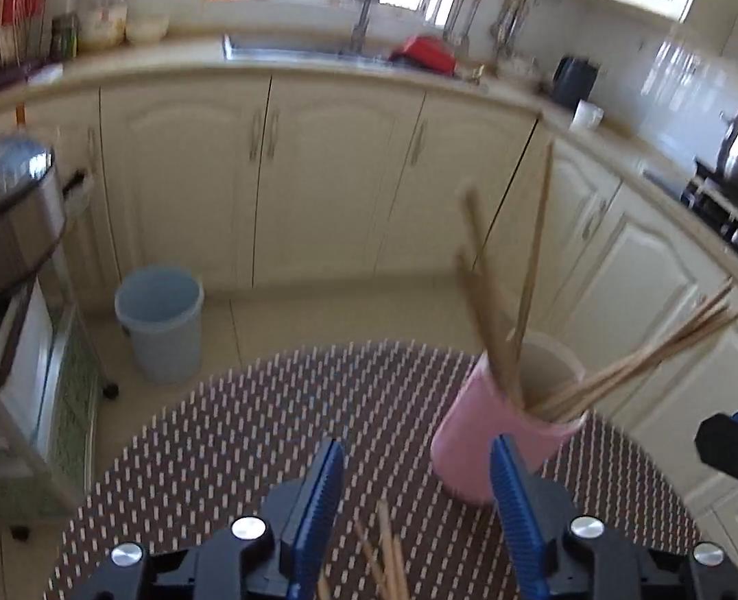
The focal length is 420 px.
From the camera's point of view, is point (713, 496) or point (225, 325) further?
point (225, 325)

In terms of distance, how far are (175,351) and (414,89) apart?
924 mm

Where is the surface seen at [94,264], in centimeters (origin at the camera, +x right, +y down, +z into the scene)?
(-80.0, -12.2, 103.9)

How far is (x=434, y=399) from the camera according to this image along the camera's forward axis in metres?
0.359

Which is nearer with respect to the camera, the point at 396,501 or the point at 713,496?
the point at 396,501

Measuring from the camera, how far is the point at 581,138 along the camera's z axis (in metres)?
1.079

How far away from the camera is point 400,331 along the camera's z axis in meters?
1.416

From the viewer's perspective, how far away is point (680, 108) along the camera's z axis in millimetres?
1186

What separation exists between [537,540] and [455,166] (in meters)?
1.318

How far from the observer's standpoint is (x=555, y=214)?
1223 millimetres

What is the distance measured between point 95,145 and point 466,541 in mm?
1090

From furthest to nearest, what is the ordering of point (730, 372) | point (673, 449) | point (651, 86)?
point (651, 86)
point (673, 449)
point (730, 372)

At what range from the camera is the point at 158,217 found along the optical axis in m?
1.045

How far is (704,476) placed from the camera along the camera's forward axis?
0.753m

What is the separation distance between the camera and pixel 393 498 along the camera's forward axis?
0.282m

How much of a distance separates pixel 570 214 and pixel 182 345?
3.792 feet

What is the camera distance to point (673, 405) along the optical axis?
861 mm

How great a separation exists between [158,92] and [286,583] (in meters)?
1.049

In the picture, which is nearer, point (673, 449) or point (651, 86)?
point (673, 449)

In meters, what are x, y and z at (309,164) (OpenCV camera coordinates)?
(-0.167, -0.372, 1.115)

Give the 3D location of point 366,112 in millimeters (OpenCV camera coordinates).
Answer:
(-16, -504, 1057)

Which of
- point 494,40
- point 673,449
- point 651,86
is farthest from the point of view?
point 494,40

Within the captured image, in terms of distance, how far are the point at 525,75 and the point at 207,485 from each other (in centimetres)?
177.1
